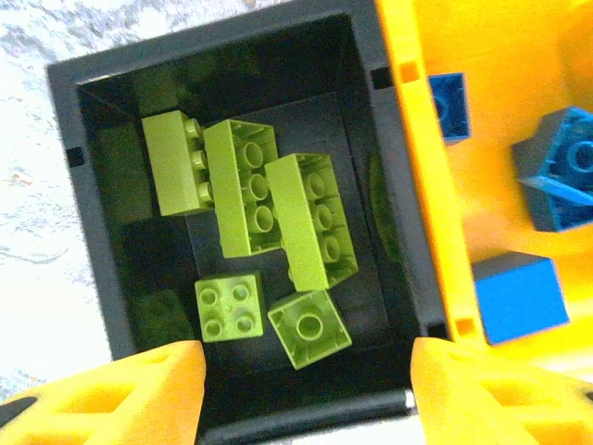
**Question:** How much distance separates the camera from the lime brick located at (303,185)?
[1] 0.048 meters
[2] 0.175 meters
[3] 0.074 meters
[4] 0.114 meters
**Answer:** 2

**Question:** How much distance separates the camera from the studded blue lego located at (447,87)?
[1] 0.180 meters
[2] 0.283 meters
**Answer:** 1

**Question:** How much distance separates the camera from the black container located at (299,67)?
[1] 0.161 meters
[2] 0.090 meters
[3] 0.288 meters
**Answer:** 1

